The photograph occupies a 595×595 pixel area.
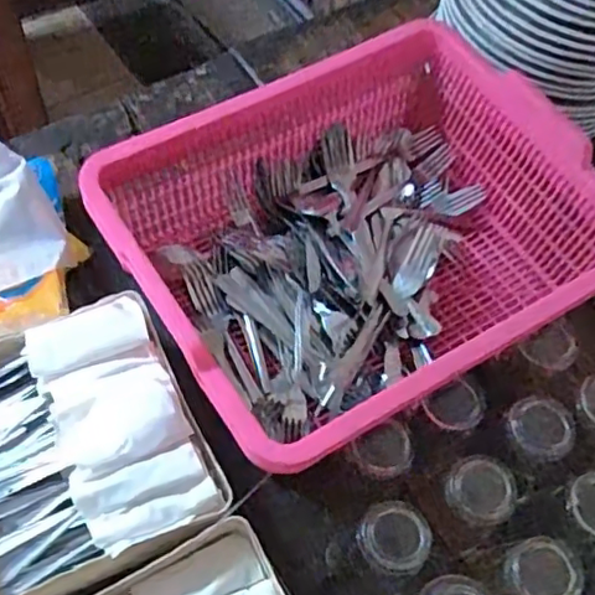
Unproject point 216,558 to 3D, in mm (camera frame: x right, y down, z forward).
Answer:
(-64, 204, 513)

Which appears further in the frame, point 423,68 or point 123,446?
point 423,68

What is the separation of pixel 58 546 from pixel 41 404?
11.7cm

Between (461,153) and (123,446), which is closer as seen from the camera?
(123,446)

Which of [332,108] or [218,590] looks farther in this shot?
[332,108]

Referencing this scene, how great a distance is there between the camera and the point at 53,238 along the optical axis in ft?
2.008

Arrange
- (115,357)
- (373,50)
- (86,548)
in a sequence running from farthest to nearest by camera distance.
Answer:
1. (373,50)
2. (115,357)
3. (86,548)

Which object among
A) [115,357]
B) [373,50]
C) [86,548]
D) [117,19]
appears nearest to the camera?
[86,548]

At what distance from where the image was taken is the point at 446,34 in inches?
27.39

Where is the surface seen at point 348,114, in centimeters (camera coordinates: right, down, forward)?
(4.8, -17.6, 72.1)

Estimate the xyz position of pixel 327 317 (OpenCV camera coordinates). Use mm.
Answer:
(26, 21, 623)

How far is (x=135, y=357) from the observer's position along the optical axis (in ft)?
1.807

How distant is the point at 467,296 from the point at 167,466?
0.338 meters

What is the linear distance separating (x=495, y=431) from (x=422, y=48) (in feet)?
1.225

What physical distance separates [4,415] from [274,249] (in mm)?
279

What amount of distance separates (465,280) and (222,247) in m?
0.236

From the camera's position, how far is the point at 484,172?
70.8cm

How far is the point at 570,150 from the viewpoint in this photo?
64.2cm

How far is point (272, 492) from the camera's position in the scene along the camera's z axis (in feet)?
1.863

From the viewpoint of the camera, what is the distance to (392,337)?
0.624m

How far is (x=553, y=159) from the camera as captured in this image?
0.656 m

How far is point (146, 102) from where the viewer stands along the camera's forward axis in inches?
31.58

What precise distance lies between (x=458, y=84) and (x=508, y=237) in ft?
0.507
